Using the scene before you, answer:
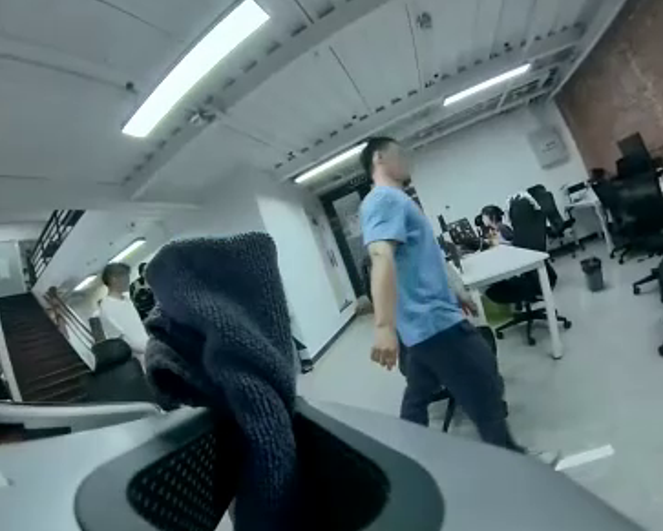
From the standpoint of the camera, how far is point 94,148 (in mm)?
1802

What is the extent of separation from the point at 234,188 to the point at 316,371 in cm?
263.6

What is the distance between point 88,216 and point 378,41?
13.957 ft

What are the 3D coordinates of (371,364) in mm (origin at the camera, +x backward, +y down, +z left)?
(-2920, 1046, -450)

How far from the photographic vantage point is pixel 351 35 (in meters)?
2.002

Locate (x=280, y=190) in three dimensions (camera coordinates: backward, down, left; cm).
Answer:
(-423.6, -119.2, 78.3)

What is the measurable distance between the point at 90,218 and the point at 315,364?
384.6 centimetres

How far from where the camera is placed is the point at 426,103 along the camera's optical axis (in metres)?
3.322

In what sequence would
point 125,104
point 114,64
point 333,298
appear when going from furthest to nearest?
point 333,298
point 125,104
point 114,64

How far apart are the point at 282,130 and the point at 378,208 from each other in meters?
2.600

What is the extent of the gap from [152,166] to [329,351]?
320.4 cm

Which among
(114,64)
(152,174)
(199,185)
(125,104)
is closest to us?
(114,64)

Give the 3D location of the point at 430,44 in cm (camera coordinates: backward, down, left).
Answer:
(-244.6, -225.5, -113.0)

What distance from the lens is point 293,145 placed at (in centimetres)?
360.1

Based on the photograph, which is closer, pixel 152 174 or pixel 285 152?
pixel 152 174

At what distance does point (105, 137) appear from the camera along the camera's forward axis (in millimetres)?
1769

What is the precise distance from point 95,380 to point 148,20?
2.202 metres

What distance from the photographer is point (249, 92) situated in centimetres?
190.4

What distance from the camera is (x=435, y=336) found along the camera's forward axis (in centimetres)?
107.9

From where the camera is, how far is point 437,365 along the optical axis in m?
1.094

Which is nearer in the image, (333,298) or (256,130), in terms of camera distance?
(256,130)

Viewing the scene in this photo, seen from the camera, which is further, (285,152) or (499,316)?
(285,152)

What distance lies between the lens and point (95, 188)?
225.3 centimetres
